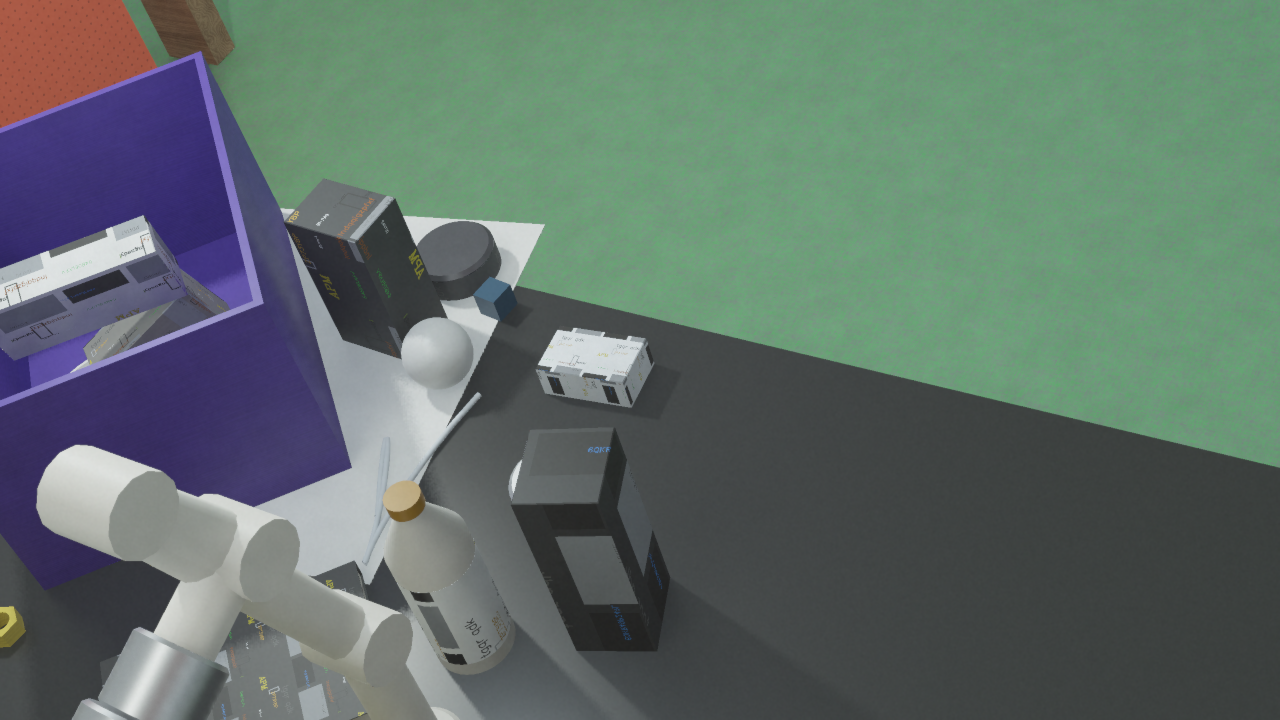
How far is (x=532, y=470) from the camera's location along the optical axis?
1.401m

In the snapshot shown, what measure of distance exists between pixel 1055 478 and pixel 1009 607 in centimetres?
13.2

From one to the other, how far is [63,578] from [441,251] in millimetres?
472

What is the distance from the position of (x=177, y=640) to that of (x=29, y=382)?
823 millimetres

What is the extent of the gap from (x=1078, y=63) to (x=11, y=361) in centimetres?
195.3

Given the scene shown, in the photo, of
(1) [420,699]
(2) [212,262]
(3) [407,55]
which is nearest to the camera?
(1) [420,699]

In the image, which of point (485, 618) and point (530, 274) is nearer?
point (485, 618)

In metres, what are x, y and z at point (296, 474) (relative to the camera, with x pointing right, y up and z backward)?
(-0.314, -0.105, -1.703)

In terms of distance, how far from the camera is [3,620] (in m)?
1.684

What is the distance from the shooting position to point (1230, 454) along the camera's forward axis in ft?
8.347

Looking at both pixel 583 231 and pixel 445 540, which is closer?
pixel 445 540

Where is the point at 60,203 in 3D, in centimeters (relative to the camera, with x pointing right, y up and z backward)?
(-59.1, 16.0, -190.1)

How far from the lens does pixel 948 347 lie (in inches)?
110.00

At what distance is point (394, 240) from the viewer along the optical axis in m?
1.726

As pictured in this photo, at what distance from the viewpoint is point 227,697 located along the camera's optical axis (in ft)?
5.067

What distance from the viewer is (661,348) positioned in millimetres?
1733

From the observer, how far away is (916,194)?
303.4 cm
